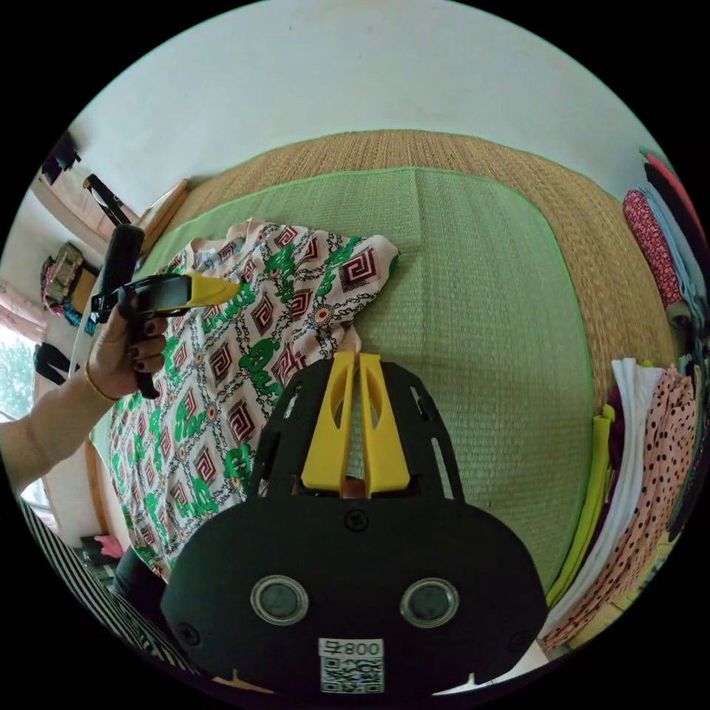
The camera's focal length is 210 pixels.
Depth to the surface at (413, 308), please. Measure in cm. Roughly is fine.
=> ~21 centimeters
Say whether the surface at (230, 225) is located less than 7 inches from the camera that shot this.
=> no
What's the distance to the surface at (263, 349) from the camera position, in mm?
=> ~229 millimeters
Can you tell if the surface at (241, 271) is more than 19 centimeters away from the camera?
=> yes
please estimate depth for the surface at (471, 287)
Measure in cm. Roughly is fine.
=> ~20 centimeters
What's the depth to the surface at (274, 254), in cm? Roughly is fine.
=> ~26 centimeters
